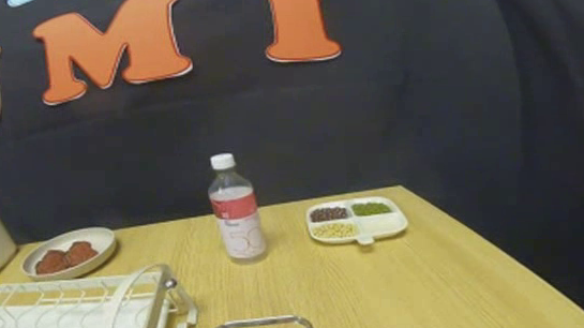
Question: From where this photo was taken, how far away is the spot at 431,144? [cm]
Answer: 75.3

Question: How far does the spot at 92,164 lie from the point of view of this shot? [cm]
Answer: 68.0

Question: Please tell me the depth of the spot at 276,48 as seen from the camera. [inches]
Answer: 26.8

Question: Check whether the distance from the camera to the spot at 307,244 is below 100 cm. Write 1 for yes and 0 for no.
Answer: 1

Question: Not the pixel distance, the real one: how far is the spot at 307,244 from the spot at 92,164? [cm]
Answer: 51.1

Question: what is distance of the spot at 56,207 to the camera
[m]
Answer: 0.688

